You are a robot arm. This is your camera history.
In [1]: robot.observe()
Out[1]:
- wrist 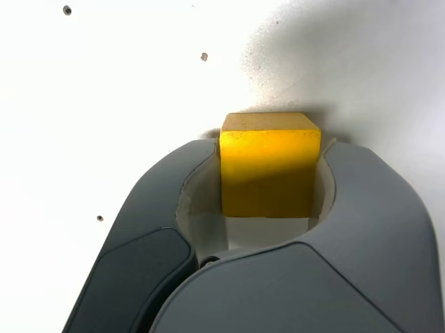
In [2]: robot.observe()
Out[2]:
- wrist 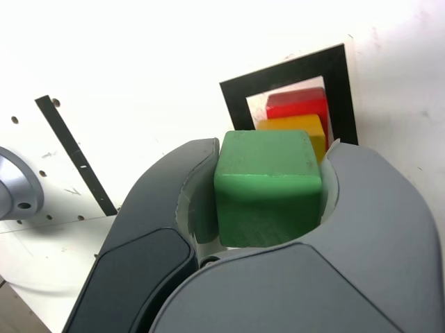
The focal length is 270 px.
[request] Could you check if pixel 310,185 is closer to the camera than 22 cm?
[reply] yes
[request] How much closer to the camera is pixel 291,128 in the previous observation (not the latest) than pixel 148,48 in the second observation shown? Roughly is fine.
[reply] 12 cm
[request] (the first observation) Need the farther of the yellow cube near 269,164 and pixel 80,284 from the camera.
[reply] pixel 80,284
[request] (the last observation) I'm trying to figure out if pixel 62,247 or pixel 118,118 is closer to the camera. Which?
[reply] pixel 118,118
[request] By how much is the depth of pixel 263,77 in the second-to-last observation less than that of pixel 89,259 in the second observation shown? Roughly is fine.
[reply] 25 cm
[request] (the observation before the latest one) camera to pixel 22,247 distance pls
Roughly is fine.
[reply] 19 cm
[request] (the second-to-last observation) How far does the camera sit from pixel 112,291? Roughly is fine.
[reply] 6 cm
